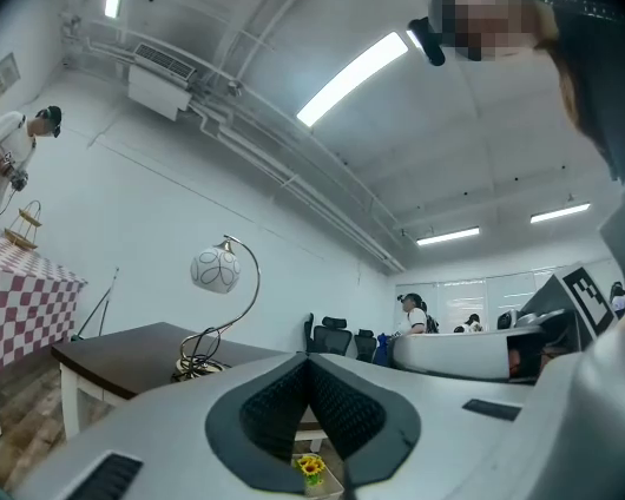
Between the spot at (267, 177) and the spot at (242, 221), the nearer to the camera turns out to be the spot at (242, 221).
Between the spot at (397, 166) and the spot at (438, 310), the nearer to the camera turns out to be the spot at (397, 166).
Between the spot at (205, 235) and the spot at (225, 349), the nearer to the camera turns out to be the spot at (225, 349).
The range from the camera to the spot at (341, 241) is 3.7 meters.
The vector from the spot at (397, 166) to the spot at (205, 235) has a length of 3.3 meters.
